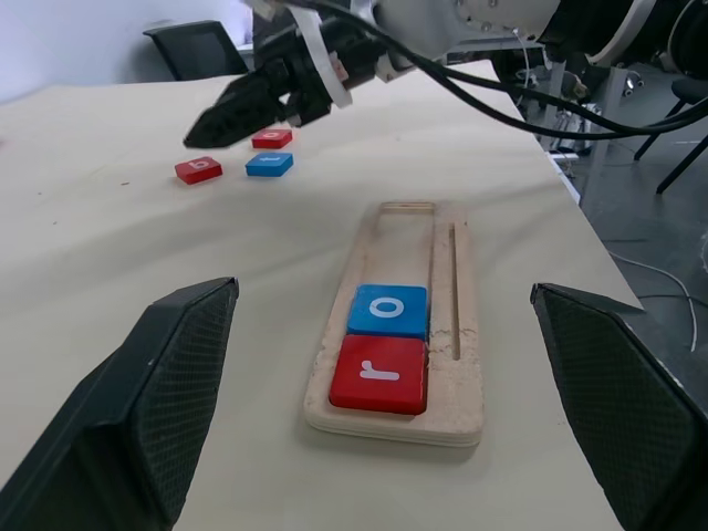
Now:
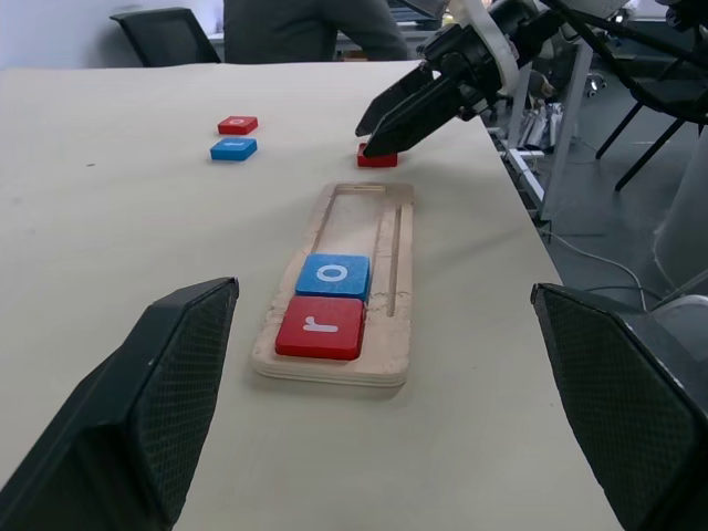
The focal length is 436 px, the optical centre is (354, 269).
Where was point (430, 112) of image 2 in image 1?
moved
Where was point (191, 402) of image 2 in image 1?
on the gripper
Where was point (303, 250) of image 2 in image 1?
[352, 279]
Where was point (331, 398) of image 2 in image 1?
[395, 460]
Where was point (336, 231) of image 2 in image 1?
[385, 256]
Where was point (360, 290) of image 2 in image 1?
[419, 328]
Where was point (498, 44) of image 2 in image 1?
moved
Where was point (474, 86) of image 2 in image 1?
moved
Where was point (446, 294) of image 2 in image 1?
[514, 330]
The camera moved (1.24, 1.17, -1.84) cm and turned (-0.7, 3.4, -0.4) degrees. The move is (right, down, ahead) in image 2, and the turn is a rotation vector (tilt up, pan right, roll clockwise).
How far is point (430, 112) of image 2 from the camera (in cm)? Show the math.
In image 1: it moved, so can't triangulate
Estimated depth ≈ 27.9 cm
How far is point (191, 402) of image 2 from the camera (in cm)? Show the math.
In image 1: it moves with the camera, so can't triangulate
Estimated depth ≈ 7.3 cm
